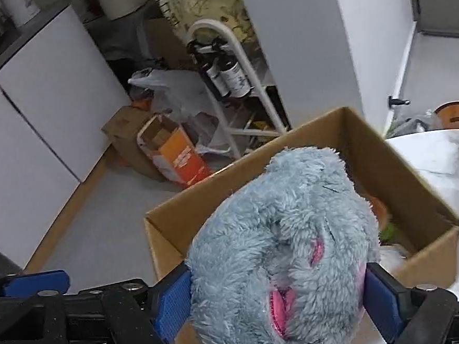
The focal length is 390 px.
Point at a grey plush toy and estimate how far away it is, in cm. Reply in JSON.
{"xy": [286, 263], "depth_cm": 12.0}
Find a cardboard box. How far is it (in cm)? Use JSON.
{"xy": [432, 248], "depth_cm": 22.4}
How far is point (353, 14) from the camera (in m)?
0.91
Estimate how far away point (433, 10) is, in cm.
162.3
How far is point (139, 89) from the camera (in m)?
1.70
